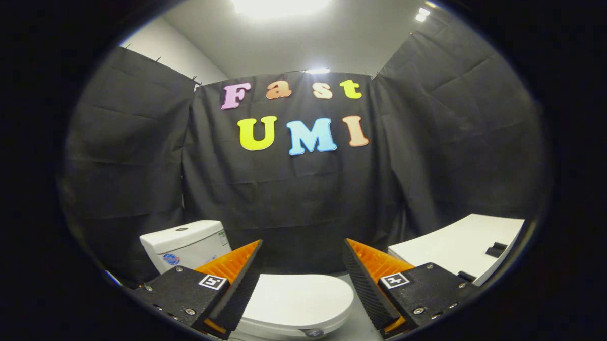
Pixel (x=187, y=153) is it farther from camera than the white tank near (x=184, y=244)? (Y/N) Y
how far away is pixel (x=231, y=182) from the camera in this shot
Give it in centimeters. Approx. 111.8 cm
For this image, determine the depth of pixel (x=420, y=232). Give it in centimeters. Approx. 76.1 cm
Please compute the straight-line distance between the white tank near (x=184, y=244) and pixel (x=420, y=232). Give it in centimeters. Approx. 116.0 cm
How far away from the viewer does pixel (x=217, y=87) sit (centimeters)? Approx. 133.5 cm
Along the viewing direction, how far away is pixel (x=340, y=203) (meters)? Approx. 1.108 m
